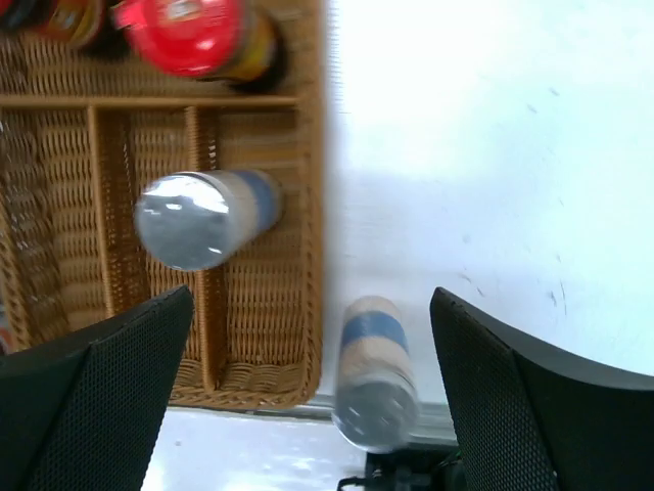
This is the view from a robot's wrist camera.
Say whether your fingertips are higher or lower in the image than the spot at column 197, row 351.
The fingertips are higher in the image.
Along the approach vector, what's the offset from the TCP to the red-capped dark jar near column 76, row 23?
Around 226mm forward.
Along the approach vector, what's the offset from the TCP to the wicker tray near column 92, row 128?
Around 198mm forward.
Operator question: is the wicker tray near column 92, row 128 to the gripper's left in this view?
Yes
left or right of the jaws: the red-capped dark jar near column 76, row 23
Easy: left.
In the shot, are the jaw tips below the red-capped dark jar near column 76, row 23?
Yes.
